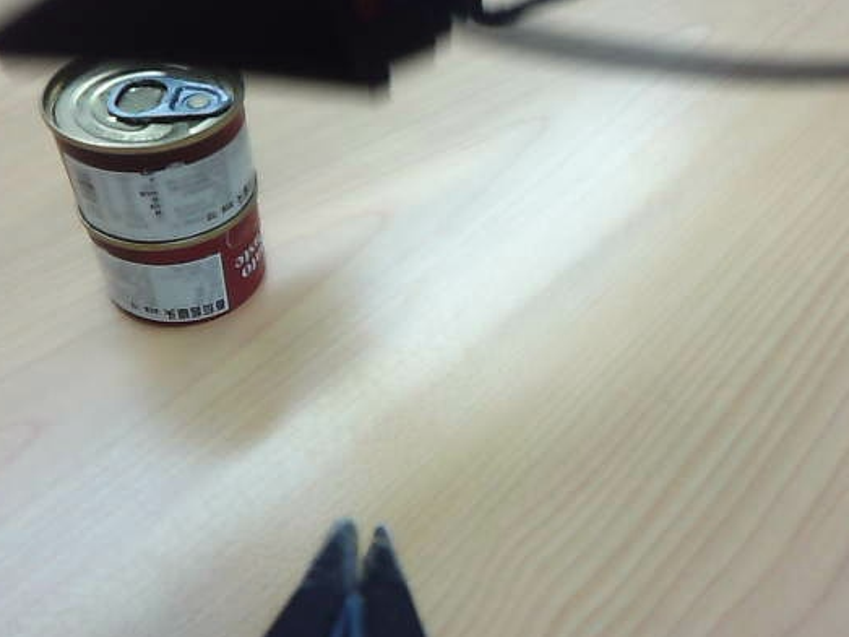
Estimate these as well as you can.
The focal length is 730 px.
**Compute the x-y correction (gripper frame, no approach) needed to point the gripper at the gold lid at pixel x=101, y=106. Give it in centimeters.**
8.8 to the left, 1.4 up

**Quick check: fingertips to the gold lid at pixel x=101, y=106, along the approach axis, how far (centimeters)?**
14.3

